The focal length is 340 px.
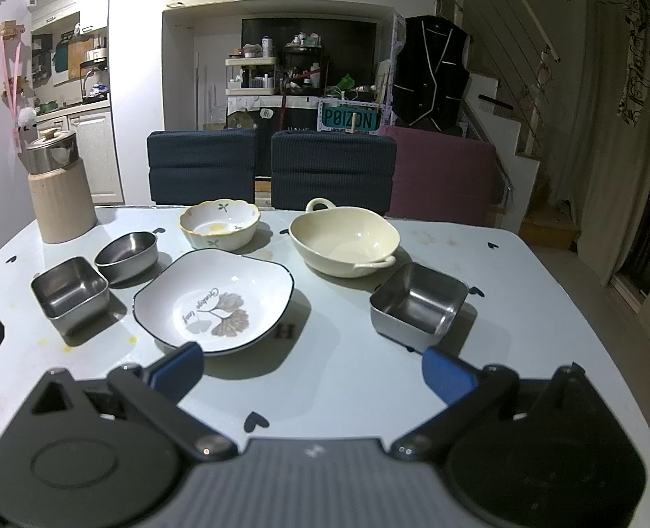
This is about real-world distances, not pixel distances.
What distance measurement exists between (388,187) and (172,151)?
707 millimetres

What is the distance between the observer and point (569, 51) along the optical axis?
1.57m

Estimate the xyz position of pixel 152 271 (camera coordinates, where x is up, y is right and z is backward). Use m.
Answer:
(-0.010, -0.277, -0.503)

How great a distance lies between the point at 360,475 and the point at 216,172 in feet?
3.57

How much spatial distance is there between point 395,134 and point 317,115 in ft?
1.67

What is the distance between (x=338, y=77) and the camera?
2.15 m

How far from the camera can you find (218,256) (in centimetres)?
48.1

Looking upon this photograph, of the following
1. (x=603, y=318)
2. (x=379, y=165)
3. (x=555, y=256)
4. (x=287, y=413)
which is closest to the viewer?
(x=287, y=413)

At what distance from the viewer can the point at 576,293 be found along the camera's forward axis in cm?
177.5

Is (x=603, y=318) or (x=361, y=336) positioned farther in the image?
(x=603, y=318)

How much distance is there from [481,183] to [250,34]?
1.87 m

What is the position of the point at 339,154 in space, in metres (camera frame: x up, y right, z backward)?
(0.328, 0.044, -0.990)

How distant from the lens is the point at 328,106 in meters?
1.93

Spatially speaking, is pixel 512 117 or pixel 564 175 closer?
pixel 512 117

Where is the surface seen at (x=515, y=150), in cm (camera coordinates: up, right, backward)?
(75.3, 126.5, -193.1)

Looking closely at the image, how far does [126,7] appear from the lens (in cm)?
149.5

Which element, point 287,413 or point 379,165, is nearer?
point 287,413

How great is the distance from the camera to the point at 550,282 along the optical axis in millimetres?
552

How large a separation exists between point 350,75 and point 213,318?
2.23 metres

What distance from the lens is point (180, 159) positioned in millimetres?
1009

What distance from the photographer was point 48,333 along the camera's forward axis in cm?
36.0

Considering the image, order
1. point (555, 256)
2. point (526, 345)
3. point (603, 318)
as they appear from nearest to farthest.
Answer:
point (526, 345), point (603, 318), point (555, 256)

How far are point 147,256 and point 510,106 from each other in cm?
218.6
